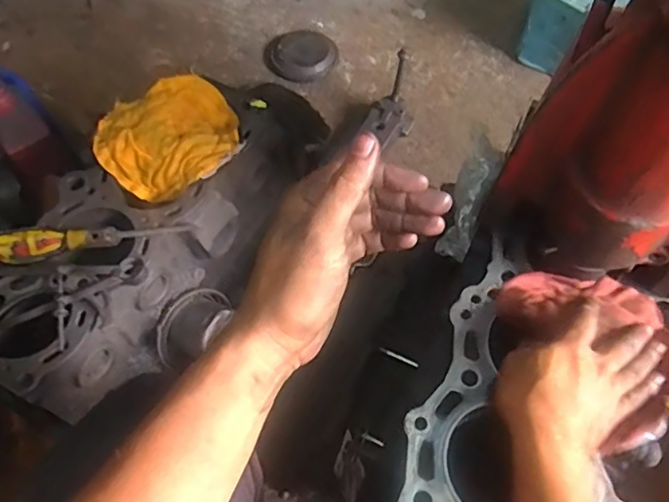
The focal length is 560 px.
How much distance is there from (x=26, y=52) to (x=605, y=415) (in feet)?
3.884

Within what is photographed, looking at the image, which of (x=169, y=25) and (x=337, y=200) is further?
(x=169, y=25)

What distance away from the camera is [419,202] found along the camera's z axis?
33.6cm

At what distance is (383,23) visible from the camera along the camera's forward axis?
3.753 ft

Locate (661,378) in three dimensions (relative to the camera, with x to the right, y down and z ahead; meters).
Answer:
(0.270, 0.105, 0.452)

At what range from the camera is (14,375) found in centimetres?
52.8

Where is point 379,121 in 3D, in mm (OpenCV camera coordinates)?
(80, -227, 980)

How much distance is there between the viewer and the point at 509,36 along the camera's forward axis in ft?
3.615

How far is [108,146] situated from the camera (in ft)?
2.135

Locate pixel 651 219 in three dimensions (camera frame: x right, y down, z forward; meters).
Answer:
(0.221, -0.022, 0.380)

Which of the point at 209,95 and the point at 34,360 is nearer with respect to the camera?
the point at 34,360

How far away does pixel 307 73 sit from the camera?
41.39 inches

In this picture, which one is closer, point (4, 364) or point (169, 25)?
point (4, 364)

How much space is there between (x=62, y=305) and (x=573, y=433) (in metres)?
0.459

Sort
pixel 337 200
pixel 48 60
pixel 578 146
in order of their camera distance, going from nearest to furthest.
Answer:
pixel 337 200
pixel 578 146
pixel 48 60

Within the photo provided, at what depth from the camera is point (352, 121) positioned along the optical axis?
3.290ft

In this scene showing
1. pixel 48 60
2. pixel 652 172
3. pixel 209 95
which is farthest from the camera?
pixel 48 60

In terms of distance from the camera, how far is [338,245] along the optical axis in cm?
28.9

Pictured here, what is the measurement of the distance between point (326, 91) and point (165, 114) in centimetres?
43.5

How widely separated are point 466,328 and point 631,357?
5.23 inches

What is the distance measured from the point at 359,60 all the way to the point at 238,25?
0.257 meters

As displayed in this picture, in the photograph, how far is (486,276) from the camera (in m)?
0.513

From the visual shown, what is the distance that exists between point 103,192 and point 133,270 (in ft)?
0.374
